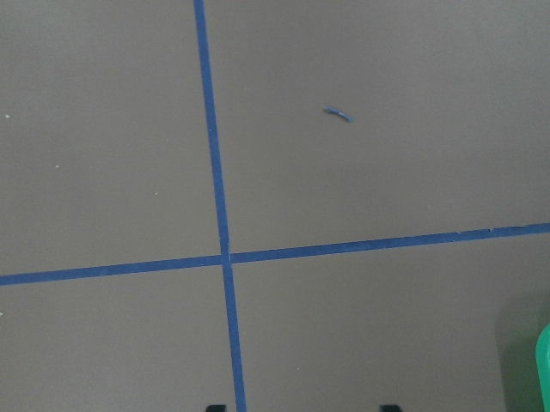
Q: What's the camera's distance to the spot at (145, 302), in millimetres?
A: roughly 400 mm
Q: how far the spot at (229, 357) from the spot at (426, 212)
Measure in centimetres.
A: roughly 24 cm
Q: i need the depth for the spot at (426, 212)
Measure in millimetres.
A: roughly 400 mm
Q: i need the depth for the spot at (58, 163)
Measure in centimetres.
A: roughly 40 cm
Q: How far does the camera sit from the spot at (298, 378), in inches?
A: roughly 16 in
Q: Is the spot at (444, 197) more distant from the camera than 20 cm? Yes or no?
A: yes
